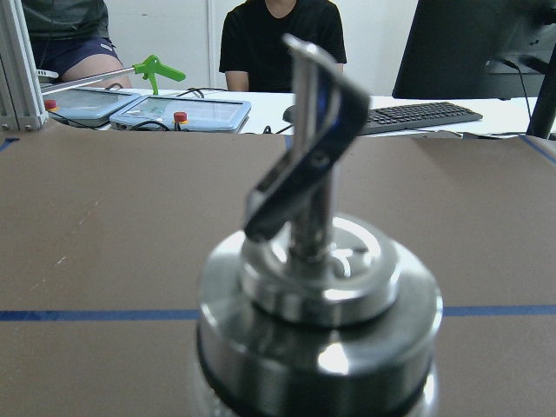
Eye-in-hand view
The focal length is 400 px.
Q1. From this vantage point, how far off is the spot at [119, 119] in millimeters?
A1. 907

Q2. Let me know the depth of the spot at [65, 65]. Report lengths in millimeters.
A2. 1413

Q3. Give me the direct distance from the spot at [119, 119] to the spot at [426, 227]. Report lengths in millimeters.
A3. 739

Q4. Which is at a greater distance from the camera, the spot at [493, 361] or the spot at [206, 286]?
A4. spot at [493, 361]

